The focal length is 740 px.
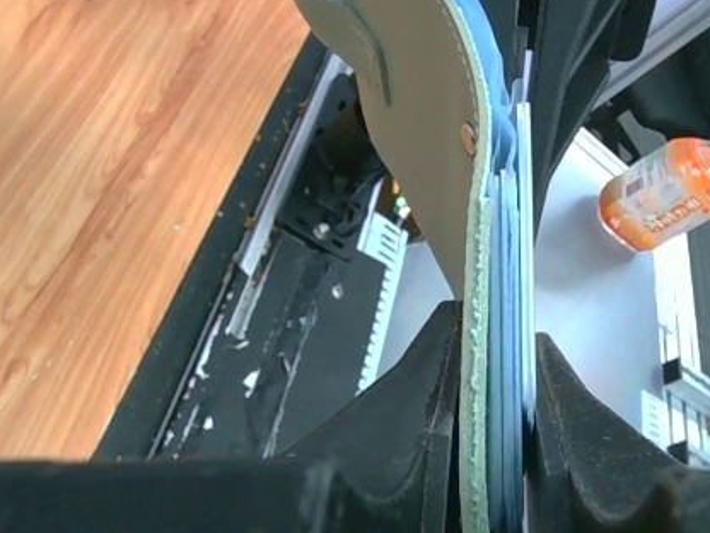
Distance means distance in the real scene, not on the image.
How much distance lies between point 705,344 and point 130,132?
2.684m

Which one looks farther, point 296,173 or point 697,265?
point 697,265

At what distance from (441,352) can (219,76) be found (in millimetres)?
548

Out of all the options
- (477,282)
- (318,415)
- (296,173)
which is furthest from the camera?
(296,173)

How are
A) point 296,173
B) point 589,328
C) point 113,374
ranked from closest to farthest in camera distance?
point 113,374
point 296,173
point 589,328

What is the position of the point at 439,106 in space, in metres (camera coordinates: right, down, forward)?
(0.016, -0.030, 0.139)

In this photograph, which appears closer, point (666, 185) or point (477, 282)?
point (477, 282)

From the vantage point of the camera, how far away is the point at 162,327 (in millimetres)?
509

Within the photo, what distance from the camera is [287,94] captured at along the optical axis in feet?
2.186

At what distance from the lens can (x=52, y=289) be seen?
47.7 cm

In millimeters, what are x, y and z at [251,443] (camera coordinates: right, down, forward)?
(-64, 114, 504)

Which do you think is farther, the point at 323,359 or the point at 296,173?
the point at 296,173

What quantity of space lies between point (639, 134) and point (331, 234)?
2.305 meters

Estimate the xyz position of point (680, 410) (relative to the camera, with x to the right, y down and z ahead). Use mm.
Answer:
(379, 171, 816)

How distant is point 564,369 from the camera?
0.110 metres

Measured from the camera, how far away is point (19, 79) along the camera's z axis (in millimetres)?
526

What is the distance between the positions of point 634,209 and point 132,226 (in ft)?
1.934

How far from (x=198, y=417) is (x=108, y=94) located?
0.782 feet

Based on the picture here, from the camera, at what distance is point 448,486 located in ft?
0.288

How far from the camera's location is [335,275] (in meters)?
0.605

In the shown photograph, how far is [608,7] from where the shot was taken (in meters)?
0.175

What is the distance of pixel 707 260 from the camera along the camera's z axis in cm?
305.4
